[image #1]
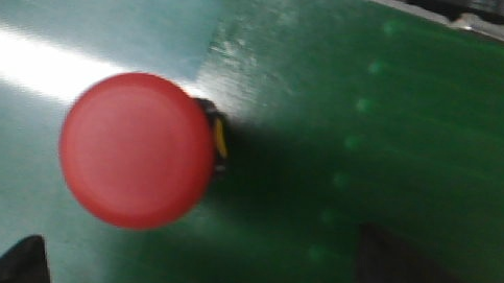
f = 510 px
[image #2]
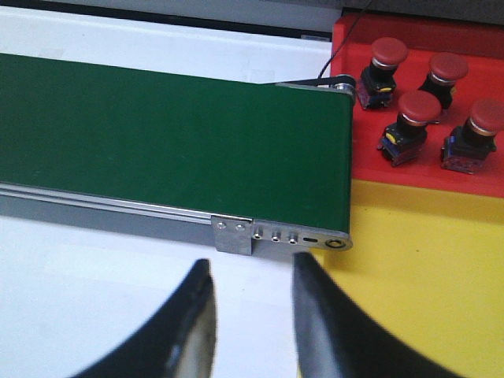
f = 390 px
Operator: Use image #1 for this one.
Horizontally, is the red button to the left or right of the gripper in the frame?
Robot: Left.
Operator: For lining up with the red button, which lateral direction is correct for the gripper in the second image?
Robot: Right.
